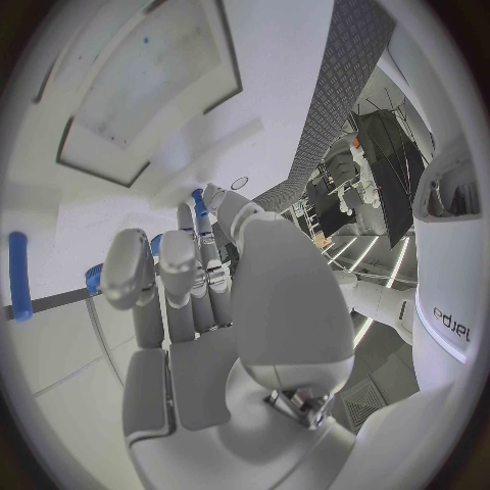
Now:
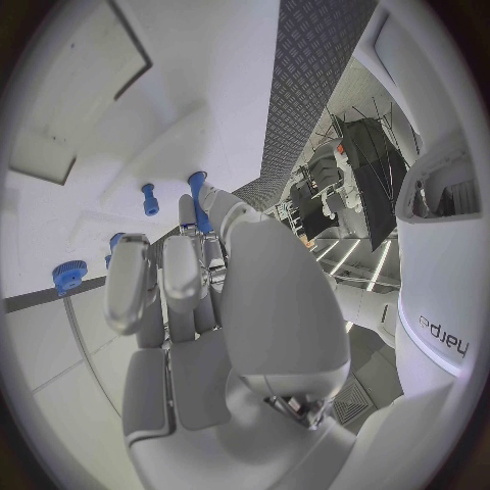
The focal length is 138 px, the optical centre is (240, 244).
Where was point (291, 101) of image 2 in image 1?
[321, 114]
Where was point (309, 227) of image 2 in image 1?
[326, 224]
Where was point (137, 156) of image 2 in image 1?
[192, 164]
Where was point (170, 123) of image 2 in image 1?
[226, 135]
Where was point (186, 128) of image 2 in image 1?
[238, 140]
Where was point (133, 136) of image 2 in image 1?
[193, 145]
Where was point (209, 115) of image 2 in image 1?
[258, 129]
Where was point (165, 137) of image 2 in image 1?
[220, 147]
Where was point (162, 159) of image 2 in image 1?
[213, 167]
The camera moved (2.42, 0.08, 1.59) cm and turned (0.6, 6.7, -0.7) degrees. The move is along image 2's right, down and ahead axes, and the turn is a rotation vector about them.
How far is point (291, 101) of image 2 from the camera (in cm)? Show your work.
Same point in image 1: (321, 114)
Lens distortion: too large to triangulate
Depth ≈ 9.3 cm
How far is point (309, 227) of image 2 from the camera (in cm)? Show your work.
Same point in image 1: (326, 224)
Lens distortion: too large to triangulate
Depth ≈ 247.5 cm
